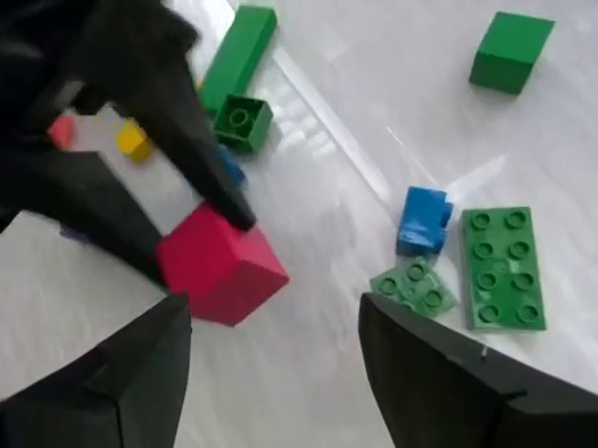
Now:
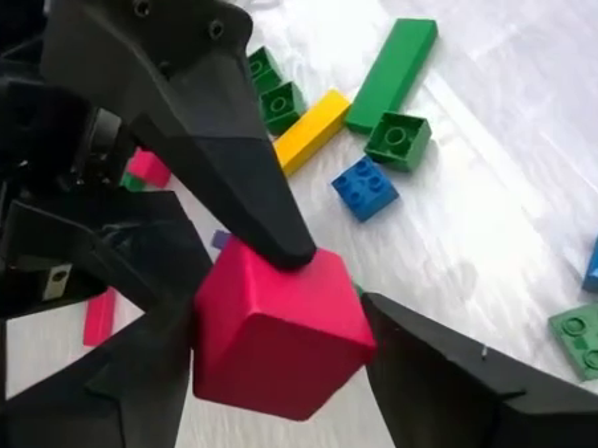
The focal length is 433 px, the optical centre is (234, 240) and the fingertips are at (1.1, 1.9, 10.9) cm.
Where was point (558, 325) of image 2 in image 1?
[377, 285]
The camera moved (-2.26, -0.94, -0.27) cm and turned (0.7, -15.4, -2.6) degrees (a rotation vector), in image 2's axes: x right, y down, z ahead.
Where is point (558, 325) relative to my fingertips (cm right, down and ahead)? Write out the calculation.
Match in image 1: (377, 285)
Lens distortion: small, but the point shifts too little to triangulate reliably
Depth by eye ≈ 21.2 cm
Right of the camera ≈ 16.1 cm
Down from the camera ≈ 4.2 cm
Offset = (right, down, depth) − fingertips = (16.1, 4.2, 21.2) − (1.1, 1.9, 10.9) = (15.0, 2.3, 10.3) cm
Between the fingers? no
